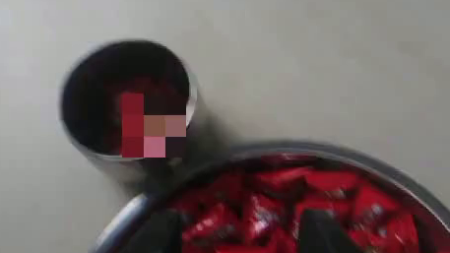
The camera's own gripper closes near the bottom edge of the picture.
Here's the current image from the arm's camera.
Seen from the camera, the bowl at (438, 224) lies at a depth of 27.0 centimetres.
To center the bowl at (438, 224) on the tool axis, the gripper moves 11.0 centimetres right and 7.9 centimetres down.
